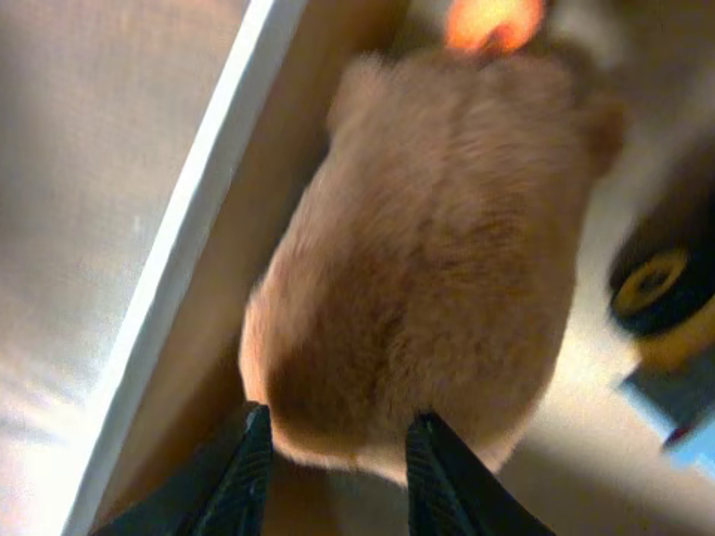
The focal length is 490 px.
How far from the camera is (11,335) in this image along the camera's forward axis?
0.196 metres

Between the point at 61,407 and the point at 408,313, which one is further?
the point at 61,407

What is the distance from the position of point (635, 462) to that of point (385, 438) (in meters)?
0.113

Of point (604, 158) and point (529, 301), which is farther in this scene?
point (604, 158)

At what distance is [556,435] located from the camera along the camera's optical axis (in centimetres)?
17.1

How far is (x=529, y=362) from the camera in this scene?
0.108 meters

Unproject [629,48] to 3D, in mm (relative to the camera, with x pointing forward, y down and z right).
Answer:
(154, -69, 85)

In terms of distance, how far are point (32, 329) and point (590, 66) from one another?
0.231 m

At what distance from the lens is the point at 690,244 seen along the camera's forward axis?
0.158m

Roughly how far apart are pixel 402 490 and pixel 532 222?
12.1cm

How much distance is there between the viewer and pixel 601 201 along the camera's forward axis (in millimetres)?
160

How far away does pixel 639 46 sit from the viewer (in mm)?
153

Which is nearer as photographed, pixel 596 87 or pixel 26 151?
pixel 596 87

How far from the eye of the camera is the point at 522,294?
108 millimetres

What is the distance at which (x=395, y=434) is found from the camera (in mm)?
105

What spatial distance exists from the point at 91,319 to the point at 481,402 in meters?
0.159

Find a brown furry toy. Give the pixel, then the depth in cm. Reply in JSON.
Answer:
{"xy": [434, 255], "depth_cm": 10.6}

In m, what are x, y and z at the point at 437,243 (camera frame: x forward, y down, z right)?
(0.106, -0.005, 0.017)
